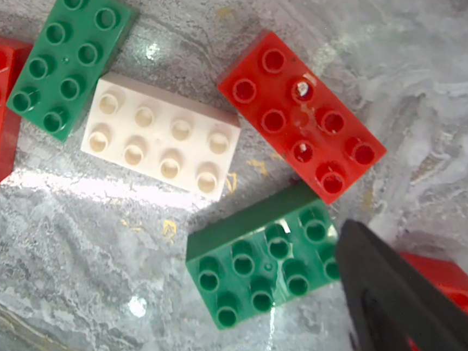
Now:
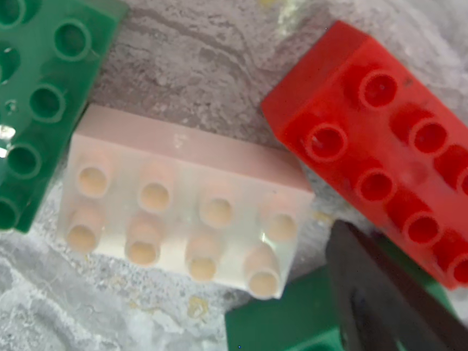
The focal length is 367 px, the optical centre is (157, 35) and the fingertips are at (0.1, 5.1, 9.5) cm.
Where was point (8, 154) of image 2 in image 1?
[61, 85]
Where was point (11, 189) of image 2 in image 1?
[59, 107]
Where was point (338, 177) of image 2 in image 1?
[252, 115]
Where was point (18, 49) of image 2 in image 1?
[75, 23]
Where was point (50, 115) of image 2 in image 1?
[88, 62]
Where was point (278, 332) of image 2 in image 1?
[220, 237]
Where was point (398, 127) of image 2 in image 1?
[288, 86]
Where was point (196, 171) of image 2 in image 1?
[170, 106]
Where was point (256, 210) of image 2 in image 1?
[204, 132]
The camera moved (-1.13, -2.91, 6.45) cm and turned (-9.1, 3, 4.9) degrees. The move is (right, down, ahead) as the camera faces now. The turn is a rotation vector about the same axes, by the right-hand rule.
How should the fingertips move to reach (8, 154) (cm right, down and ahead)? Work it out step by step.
In image 1: (61, 85)
Lens distortion: small
Without the rotation = (61, 85) rotated by (9.1, -3, -4.9) degrees = (43, 36)
Shift in y = 36 - 154 = -118 px
Pixels from centre = 36 - 35 = 1 px
Depth = (focal length · move down - pixels from centre · move ahead) / shift = (367 · (-2.91) - 1 · 6.45) / (-118) = (-1067.97 - 6.45) / (-118) = -1074.42 / (-118) = 9.1 cm
Right of the camera ≈ -3.7 cm
Down from the camera ≈ 2.8 cm
Offset = (right, down, depth) - fingertips = (-3.7, 2.8, 9.1) - (0.1, 5.1, 9.5) = (-3.8, -2.3, -0.4) cm
Between the fingers? no
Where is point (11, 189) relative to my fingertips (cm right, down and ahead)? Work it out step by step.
In image 1: (59, 107)
Lens distortion: small
Without the rotation = (59, 107) rotated by (9.1, -3, -4.9) degrees = (44, 57)
Shift in y = 57 - 189 = -132 px
Pixels from centre = 57 - 35 = 22 px
Depth = (focal length · move down - pixels from centre · move ahead) / shift = (367 · (-2.91) - 22 · 6.45) / (-132) = (-1067.97 - 141.9) / (-132) = -1209.87 / (-132) = 9.2 cm
Right of the camera ≈ -3.7 cm
Down from the camera ≈ 3.6 cm
Offset = (right, down, depth) - fingertips = (-3.7, 3.6, 9.2) - (0.1, 5.1, 9.5) = (-3.8, -1.5, -0.3) cm
Between the fingers? maybe
